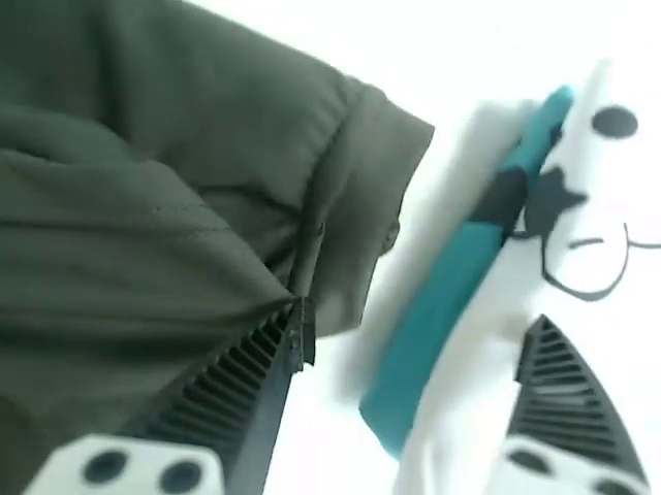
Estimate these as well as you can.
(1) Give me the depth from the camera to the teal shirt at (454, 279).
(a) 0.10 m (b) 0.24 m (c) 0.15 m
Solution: c
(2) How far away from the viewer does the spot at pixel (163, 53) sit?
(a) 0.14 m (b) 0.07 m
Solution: a
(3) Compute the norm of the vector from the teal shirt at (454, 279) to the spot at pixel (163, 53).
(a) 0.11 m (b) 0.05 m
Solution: a
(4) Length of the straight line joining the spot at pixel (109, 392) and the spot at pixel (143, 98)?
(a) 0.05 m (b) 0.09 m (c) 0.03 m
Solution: b
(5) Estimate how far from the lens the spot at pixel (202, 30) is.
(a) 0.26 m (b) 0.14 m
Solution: b
